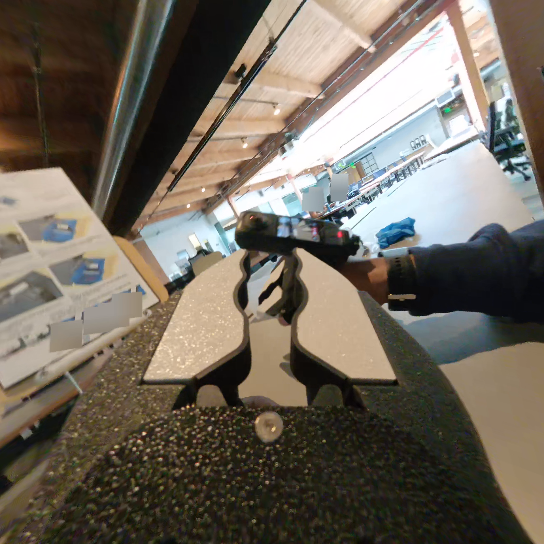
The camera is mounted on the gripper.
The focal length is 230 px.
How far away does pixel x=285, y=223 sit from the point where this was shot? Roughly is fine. 24 cm.
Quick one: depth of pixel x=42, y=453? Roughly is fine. 252 cm.
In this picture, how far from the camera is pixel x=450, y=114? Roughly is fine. 497 cm.
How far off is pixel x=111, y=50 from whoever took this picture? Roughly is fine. 228 cm.
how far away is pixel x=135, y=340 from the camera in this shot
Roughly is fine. 7 cm.
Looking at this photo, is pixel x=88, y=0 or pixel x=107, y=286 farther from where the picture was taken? Pixel x=88, y=0.
